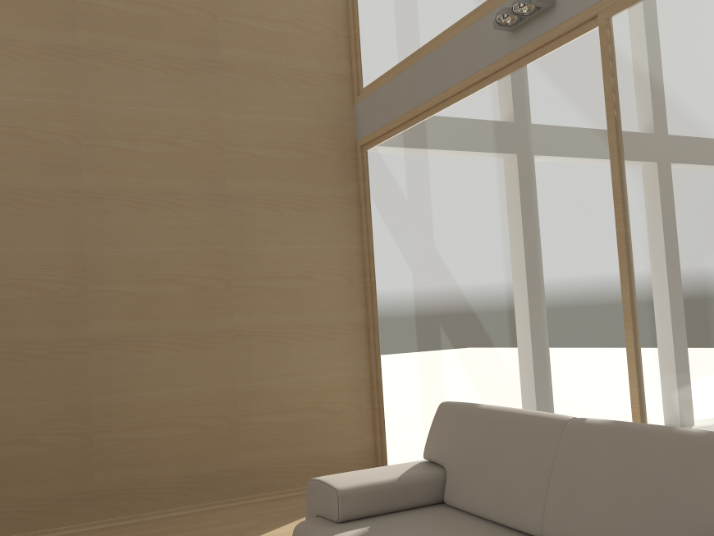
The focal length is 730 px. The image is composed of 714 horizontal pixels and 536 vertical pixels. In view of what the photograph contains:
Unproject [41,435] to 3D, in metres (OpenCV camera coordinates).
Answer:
(-2.03, 1.08, 4.65)

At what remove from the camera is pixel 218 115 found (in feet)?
17.7

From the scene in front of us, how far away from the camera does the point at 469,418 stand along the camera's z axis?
313 cm

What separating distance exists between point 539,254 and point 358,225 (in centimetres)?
210

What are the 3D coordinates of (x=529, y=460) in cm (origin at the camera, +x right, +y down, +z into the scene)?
(64, 71, 270)

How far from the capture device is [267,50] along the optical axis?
5.62m

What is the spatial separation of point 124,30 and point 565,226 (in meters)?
3.37

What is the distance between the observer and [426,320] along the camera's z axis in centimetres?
504

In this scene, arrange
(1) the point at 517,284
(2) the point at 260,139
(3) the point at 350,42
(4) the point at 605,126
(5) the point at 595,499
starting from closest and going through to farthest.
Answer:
1. (5) the point at 595,499
2. (4) the point at 605,126
3. (1) the point at 517,284
4. (2) the point at 260,139
5. (3) the point at 350,42

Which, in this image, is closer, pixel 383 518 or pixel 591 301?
pixel 383 518

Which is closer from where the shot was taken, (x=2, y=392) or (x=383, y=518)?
(x=383, y=518)

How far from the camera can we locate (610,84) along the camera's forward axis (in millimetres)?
3475

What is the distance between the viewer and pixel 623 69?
3406mm

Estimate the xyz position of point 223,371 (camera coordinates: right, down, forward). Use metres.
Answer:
(-0.96, 0.74, 5.22)

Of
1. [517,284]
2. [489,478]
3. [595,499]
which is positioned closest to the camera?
[595,499]

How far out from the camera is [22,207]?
4739 mm

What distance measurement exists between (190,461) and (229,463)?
0.28m

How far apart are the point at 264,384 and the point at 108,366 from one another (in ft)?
3.66

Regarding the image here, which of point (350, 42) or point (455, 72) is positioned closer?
point (455, 72)

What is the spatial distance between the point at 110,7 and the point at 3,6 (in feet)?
2.25

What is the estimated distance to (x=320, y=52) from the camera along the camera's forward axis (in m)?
5.82

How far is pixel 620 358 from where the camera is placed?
348 cm

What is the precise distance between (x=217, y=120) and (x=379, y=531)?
11.6 ft
